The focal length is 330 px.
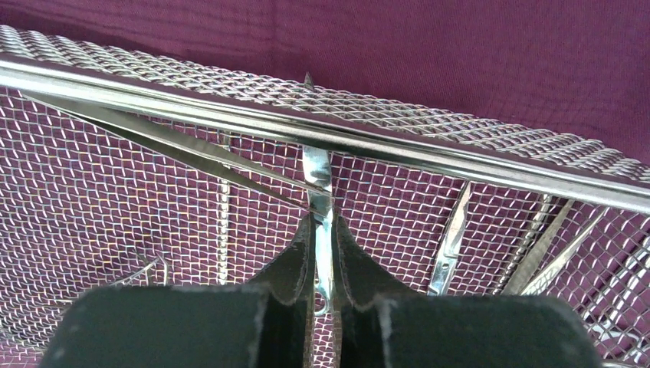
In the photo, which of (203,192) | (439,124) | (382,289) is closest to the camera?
(382,289)

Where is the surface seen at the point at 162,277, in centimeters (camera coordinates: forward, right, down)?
(19.3, -9.7, 5.5)

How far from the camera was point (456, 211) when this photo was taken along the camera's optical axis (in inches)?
6.14

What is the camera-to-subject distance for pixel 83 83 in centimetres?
9.5

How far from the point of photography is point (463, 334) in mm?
31

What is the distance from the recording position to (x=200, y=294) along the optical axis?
3.3 cm

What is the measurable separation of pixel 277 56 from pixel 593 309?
21.7cm

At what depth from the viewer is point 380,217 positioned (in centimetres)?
16.3

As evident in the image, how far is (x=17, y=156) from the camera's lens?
16.1 cm

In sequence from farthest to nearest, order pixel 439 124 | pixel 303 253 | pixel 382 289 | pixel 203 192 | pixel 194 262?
pixel 194 262 → pixel 203 192 → pixel 439 124 → pixel 303 253 → pixel 382 289

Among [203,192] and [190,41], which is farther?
[203,192]

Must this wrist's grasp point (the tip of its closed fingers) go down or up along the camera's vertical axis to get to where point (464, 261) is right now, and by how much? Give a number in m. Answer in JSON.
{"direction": "down", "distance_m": 0.024}

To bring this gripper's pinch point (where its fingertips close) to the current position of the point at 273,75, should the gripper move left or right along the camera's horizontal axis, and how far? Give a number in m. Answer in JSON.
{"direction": "left", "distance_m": 0.021}

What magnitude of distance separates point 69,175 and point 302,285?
15.6cm

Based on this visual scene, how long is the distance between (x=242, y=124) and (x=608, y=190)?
0.115 meters

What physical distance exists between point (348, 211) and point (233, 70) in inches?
3.21

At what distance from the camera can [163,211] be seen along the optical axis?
171 millimetres

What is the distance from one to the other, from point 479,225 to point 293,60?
0.116 m

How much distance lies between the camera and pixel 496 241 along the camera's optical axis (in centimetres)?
16.6

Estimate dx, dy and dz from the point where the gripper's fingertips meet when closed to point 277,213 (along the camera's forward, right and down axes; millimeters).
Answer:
(16, -23, -2)

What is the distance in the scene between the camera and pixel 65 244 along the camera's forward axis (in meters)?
0.188

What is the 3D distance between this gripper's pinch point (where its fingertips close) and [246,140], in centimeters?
5.0

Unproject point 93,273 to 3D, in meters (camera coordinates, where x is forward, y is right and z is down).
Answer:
(0.196, -0.140, 0.053)

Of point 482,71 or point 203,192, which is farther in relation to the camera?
point 203,192

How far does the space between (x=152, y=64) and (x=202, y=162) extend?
0.046m

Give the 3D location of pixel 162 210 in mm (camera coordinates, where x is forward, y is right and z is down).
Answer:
(171, -86, 14)
